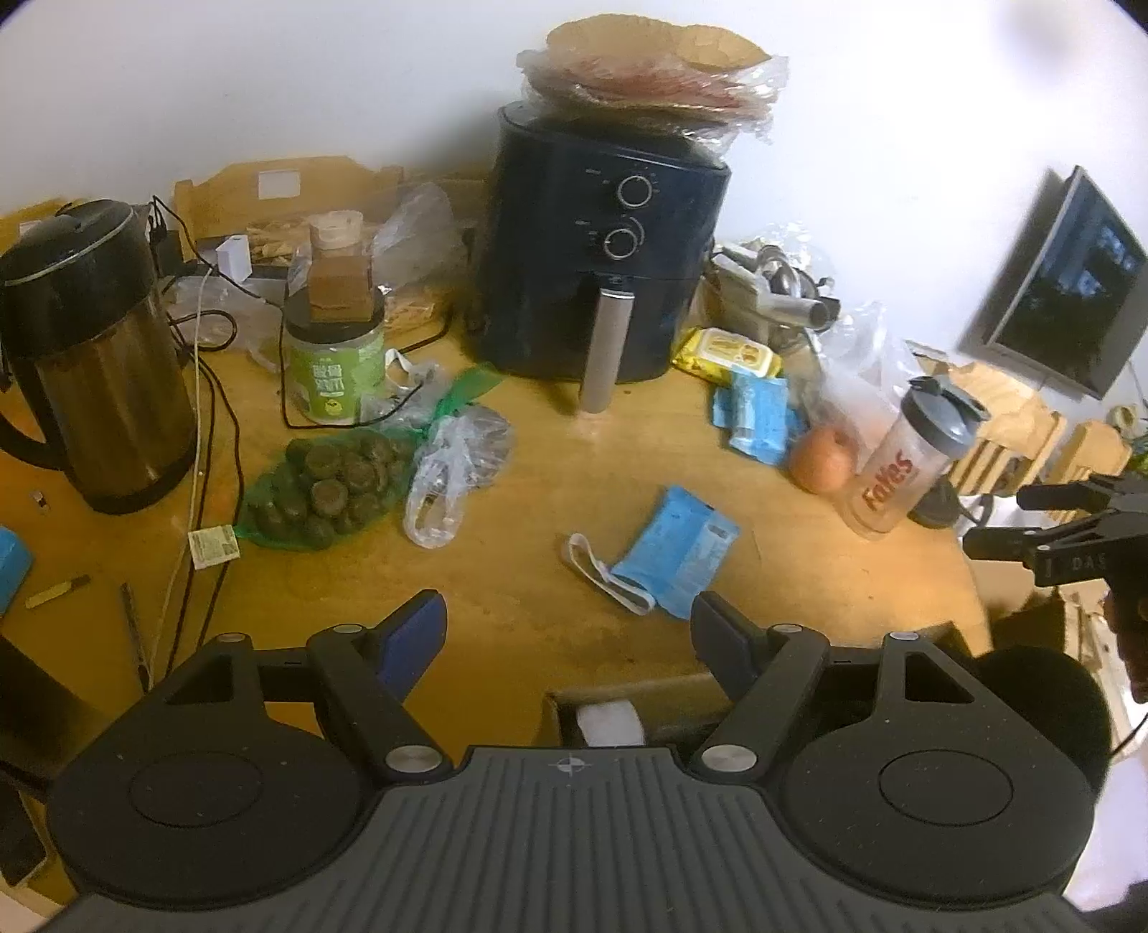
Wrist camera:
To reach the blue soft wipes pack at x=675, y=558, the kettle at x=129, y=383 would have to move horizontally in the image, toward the right.
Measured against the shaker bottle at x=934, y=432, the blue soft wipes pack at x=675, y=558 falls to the left in the image.
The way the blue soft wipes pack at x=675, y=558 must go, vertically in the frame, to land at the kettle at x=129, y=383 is up.
